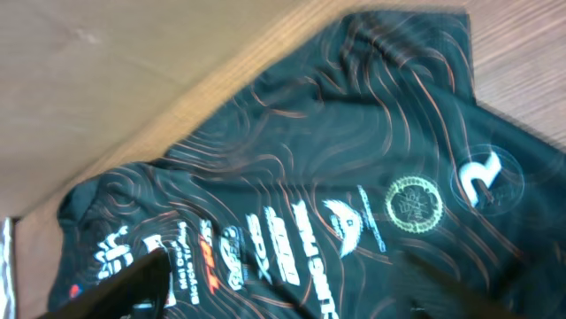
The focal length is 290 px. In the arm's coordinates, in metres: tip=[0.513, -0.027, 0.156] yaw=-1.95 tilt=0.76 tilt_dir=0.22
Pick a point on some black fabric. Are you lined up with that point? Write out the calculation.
Black fabric: pixel (350, 165)
Where the gripper would land, going straight down: (374, 232)
Offset right in the picture: about -0.018 m
Offset up in the picture: about 0.057 m
Picture right, in the arm's axes = (cos(yaw), sin(yaw)) = (cos(-1.95), sin(-1.95)) = (-0.370, -0.929)
Picture up, in the arm's axes = (-sin(yaw), cos(yaw)) = (0.929, -0.370)
Move = offset right * picture right + offset up * picture up = -0.018 * (-0.370, -0.929) + 0.057 * (0.929, -0.370) = (0.060, -0.004) m
Target = tip + move = (0.513, -0.027) + (0.060, -0.004) = (0.573, -0.031) m
Length of the move = sqrt(0.060^2 + (-0.004)^2) = 0.060 m
Lined up (within 0.02 m)? 0.060 >= 0.02, so no
